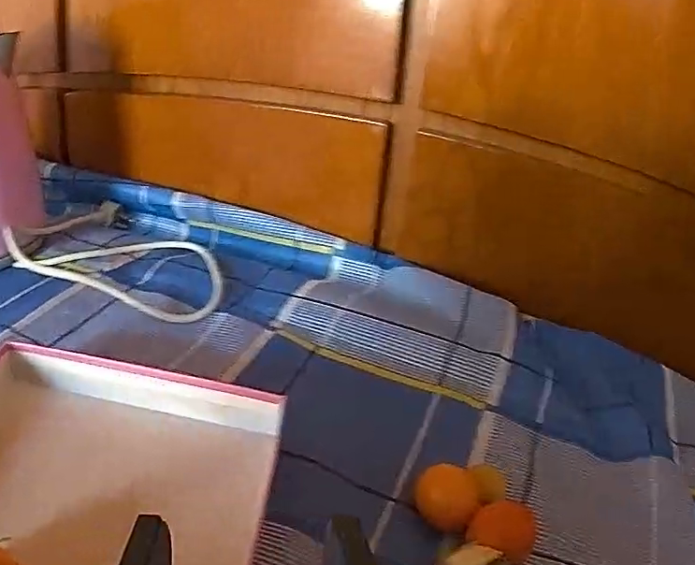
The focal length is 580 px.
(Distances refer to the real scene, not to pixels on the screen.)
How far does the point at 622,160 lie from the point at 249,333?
1.134 ft

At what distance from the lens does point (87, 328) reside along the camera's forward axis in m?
0.41

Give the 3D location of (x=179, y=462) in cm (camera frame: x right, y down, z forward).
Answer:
(-9.3, 10.0, 30.0)

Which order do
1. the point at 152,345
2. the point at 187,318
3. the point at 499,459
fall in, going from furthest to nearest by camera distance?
1. the point at 187,318
2. the point at 152,345
3. the point at 499,459

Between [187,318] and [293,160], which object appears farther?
[293,160]

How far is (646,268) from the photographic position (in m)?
0.48

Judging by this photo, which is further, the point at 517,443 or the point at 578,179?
the point at 578,179

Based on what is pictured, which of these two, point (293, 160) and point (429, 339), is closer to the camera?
point (429, 339)

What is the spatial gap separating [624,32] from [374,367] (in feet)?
1.14

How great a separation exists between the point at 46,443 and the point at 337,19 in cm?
41.2

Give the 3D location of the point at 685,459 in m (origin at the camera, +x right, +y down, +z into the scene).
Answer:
(0.270, 0.122, 0.379)

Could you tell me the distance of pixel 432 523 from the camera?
0.29 metres

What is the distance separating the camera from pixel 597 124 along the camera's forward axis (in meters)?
0.44

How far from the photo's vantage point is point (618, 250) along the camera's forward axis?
1.573ft

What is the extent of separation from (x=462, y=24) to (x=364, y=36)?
0.09m

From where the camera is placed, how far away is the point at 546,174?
47.8cm

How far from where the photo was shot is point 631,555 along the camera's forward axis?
0.29m

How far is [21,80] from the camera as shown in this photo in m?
0.60

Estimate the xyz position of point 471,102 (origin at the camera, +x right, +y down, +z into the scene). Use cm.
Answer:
(11.0, -15.6, 47.3)

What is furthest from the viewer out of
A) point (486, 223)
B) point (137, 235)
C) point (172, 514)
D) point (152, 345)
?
point (137, 235)

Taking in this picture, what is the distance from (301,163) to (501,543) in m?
0.39

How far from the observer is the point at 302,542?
27.2 centimetres

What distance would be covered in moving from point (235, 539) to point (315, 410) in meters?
0.12
